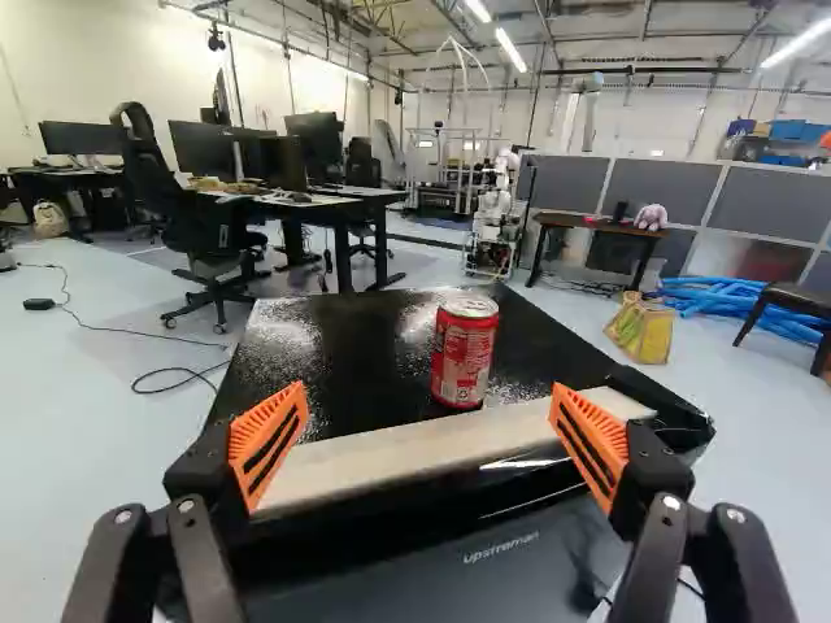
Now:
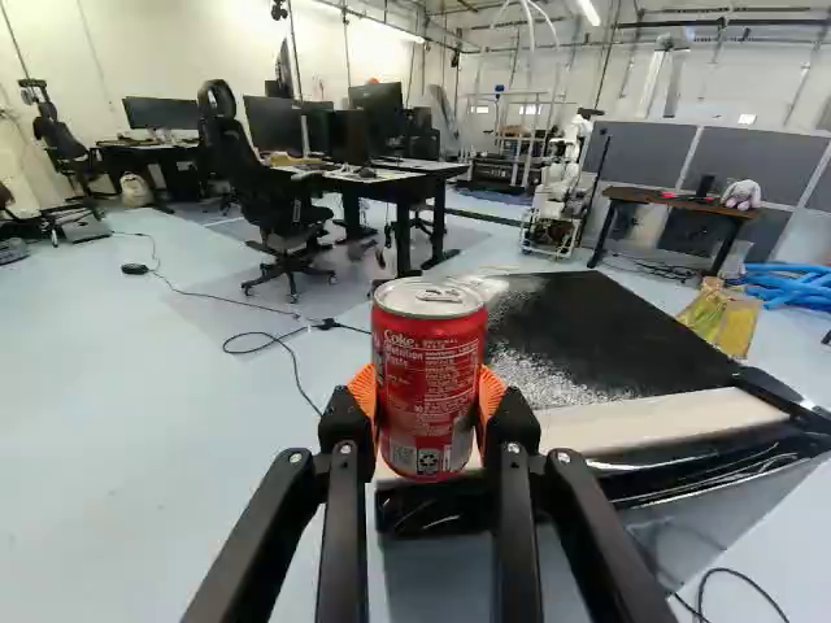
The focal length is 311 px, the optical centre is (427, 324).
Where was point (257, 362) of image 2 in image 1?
[172, 401]
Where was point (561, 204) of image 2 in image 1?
[497, 228]
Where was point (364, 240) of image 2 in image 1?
[307, 266]
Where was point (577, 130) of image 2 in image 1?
[506, 162]
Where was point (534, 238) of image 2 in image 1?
[476, 260]
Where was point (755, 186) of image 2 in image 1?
[661, 209]
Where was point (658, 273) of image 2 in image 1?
[588, 289]
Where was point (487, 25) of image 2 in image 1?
[425, 68]
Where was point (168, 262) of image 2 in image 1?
[79, 295]
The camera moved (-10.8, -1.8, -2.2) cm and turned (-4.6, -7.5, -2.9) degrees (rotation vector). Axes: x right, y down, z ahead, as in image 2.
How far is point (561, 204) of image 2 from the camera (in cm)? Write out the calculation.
Match in image 1: (497, 228)
Lens distortion: small
Corrected for the turn = (497, 228) rotated by (4.6, 7.5, 2.9) degrees = (550, 200)
Parallax in x = 550 - 561 = -11 px
Pixels from centre = 550 - 427 = 123 px
Depth = (focal length * move right - pixels from centre * move ahead) / parallax = (311 * (-10.8) - 123 * (-2.2)) / (-11) = (-3358.8 - (-270.6)) / (-11) = -3088.2 / (-11) = 280.7 cm
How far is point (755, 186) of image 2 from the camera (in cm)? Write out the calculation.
Match in image 1: (661, 209)
Lens distortion: too large to triangulate
Depth: about 220.1 cm
